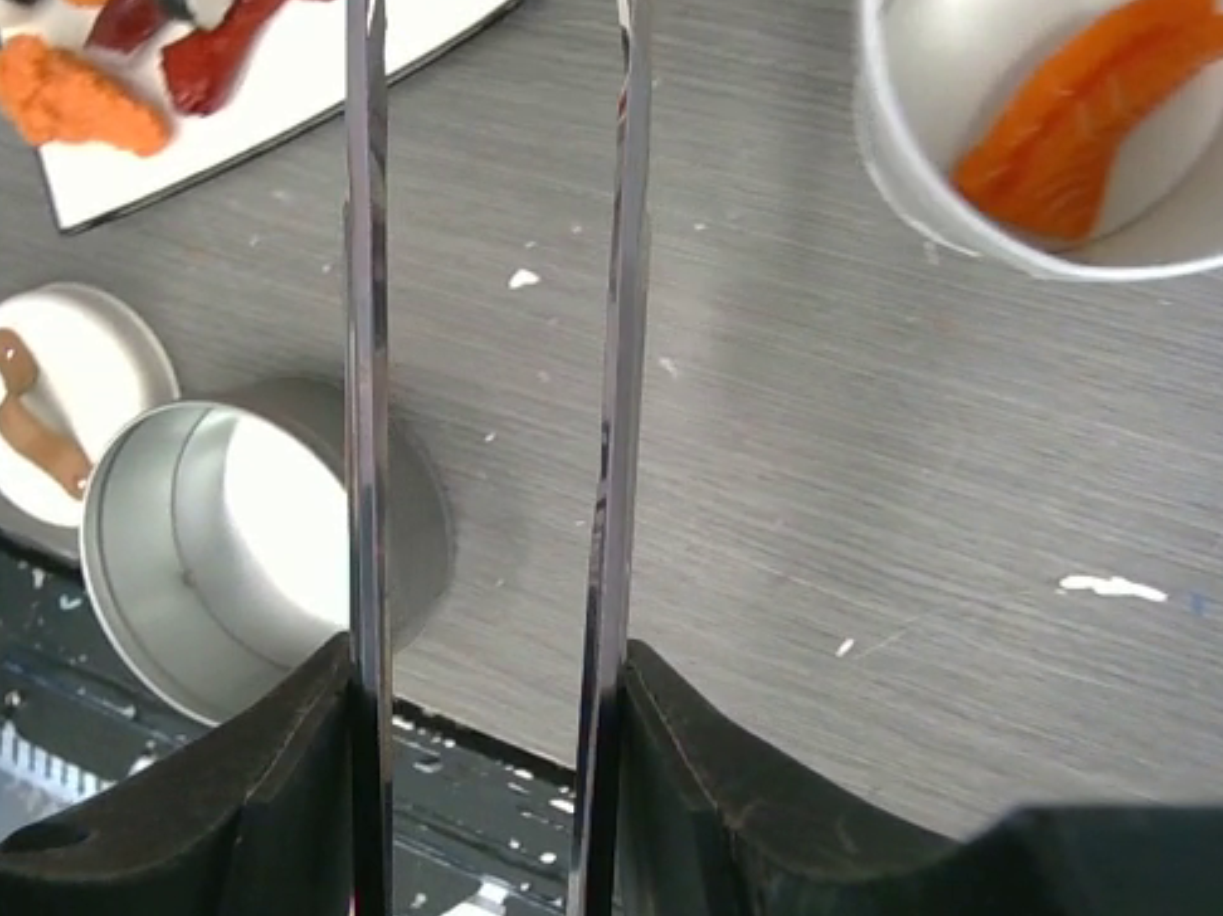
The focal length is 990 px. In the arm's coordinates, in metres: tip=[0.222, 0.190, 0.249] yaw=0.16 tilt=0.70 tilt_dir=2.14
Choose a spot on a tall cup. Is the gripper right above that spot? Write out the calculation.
Tall cup: pixel (894, 147)
Spot straight below the gripper: (701, 437)
Error right in the picture ~ 0.054 m
Error up in the picture ~ 0.080 m
Picture right, in the arm's axes = (cos(yaw), sin(yaw)) = (cos(0.16), sin(0.16)) = (0.987, 0.159)
Picture up, in the arm's axes = (-sin(yaw), cos(yaw)) = (-0.159, 0.987)
Move = error right * picture right + error up * picture up = 0.054 * (0.987, 0.159) + 0.080 * (-0.159, 0.987) = (0.041, 0.088) m
Goal = tip + move = (0.222, 0.190) + (0.041, 0.088) = (0.263, 0.278) m
Distance to move = sqrt(0.041**2 + 0.088**2) = 0.097 m
Lined up (within 0.02 m)? 0.097 >= 0.02, so no
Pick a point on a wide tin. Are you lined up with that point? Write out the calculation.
Wide tin: pixel (252, 575)
Spot straight below the gripper: (701, 437)
Error right in the picture ~ -0.199 m
Error up in the picture ~ -0.073 m
Picture right, in the arm's axes = (cos(yaw), sin(yaw)) = (cos(0.16), sin(0.16)) = (0.987, 0.159)
Picture up, in the arm's axes = (-sin(yaw), cos(yaw)) = (-0.159, 0.987)
Move = error right * picture right + error up * picture up = -0.199 * (0.987, 0.159) + (-0.073) * (-0.159, 0.987) = (-0.185, -0.104) m
Goal = tip + move = (0.222, 0.190) + (-0.185, -0.104) = (0.037, 0.086) m
Distance to move = sqrt((-0.185)**2 + (-0.104)**2) = 0.212 m
Lined up (within 0.02 m)? 0.212 >= 0.02, so no
